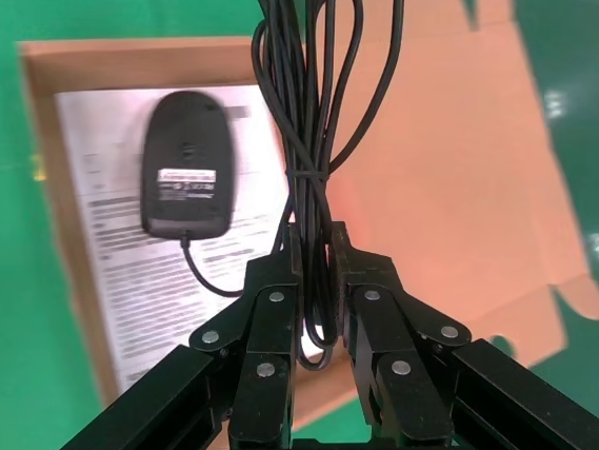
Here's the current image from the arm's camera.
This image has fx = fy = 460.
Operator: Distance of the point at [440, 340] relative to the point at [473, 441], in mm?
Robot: 21
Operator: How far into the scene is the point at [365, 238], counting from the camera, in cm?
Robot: 33.2
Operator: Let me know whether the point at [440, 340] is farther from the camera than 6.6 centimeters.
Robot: Yep.
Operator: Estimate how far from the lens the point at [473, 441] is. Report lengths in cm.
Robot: 9.4
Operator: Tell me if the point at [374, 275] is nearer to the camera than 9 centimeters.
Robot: Nope.
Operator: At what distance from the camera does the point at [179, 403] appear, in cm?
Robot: 8.4
